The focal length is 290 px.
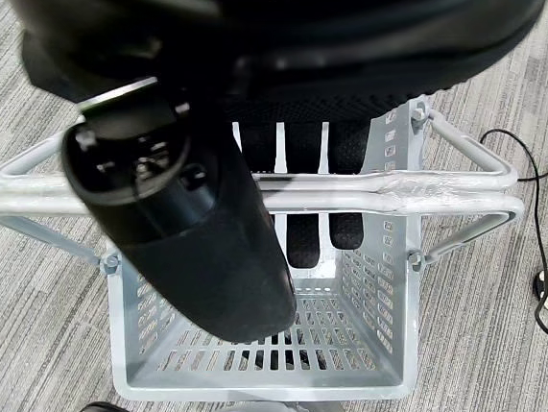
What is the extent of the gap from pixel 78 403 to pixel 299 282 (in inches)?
18.72

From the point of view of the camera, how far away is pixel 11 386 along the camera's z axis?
542 millimetres

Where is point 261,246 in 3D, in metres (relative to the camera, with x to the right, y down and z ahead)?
(-0.003, 0.010, 0.072)

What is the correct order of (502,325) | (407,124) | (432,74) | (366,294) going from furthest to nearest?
(502,325) > (366,294) > (407,124) > (432,74)

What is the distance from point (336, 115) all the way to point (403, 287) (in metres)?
0.211

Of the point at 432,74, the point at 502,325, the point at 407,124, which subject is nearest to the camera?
the point at 432,74

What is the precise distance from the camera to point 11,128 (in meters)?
0.660

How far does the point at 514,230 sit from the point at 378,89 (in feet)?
2.730

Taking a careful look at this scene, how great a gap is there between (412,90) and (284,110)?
3.0 centimetres

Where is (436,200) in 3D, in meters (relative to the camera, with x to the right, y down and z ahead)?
(0.058, -0.002, 0.101)

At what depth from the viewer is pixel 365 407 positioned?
1.862ft

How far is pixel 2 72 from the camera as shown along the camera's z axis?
2.269 feet

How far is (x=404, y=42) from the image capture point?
0.053m

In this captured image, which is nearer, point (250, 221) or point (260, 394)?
point (250, 221)

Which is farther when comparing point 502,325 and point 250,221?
point 502,325

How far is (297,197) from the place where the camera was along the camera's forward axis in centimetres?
9.9

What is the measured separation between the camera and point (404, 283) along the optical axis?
0.243 meters

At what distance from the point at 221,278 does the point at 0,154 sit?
32.57 inches

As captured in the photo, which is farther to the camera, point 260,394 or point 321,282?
point 321,282

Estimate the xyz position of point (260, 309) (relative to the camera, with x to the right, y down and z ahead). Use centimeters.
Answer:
(-0.4, 2.9, 8.2)

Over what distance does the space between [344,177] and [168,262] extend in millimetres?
64

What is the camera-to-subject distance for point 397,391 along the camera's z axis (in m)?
0.241

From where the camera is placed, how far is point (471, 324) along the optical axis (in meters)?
0.618
